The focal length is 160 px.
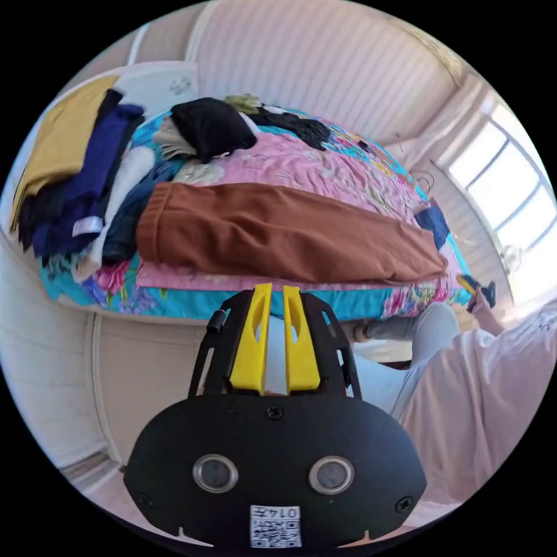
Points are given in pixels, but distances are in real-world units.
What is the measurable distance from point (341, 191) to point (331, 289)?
16.99 inches

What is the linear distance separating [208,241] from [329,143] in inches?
44.95

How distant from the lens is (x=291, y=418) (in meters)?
0.04

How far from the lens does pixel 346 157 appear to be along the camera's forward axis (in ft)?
2.45

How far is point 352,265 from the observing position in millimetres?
365

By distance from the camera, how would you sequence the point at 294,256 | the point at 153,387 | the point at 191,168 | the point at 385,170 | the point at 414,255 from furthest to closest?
the point at 385,170
the point at 153,387
the point at 414,255
the point at 191,168
the point at 294,256

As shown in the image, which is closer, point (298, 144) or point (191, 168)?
point (191, 168)

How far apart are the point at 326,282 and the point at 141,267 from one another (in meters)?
0.42

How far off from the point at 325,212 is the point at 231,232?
27.3 cm

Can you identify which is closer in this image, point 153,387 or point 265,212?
point 265,212

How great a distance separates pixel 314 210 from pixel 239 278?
0.27 metres

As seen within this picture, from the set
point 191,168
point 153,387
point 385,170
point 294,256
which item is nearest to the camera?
point 294,256

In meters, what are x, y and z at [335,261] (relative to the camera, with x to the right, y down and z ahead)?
(0.125, -0.051, 0.353)

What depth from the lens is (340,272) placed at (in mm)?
363

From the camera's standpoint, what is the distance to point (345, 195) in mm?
552

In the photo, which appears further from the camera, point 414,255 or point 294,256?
point 414,255

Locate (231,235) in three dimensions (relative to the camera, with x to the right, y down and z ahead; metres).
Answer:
(-0.090, -0.091, 0.290)

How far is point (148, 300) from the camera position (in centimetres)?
29.8

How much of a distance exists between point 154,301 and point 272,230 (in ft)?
1.00

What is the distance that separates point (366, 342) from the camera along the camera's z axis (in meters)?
1.01

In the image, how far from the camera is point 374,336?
83.1 centimetres

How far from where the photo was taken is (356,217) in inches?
17.87

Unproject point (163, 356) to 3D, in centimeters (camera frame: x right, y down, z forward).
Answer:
(-62.5, 38.8, 69.4)
